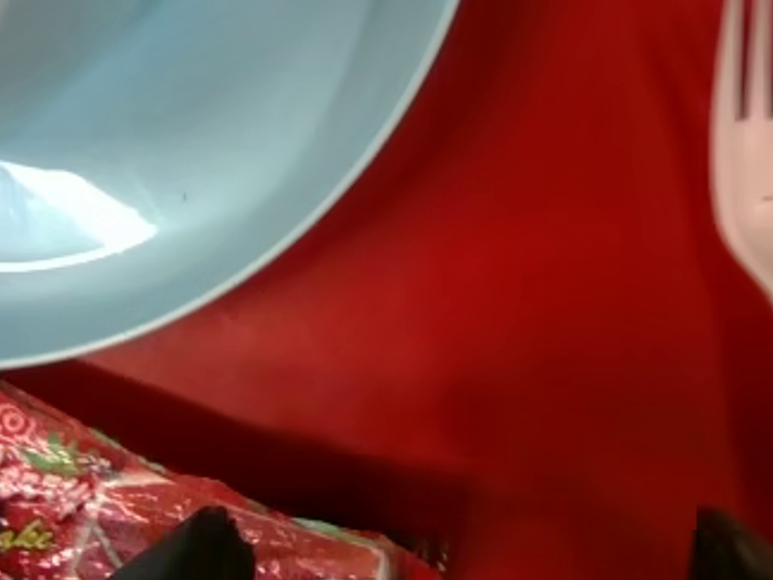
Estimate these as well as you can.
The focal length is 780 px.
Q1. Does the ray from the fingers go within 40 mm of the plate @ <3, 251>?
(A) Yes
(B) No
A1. (B) No

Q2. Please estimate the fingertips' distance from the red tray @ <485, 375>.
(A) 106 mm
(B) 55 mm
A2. (B) 55 mm

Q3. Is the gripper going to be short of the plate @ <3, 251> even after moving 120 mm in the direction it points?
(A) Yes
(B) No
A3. (B) No

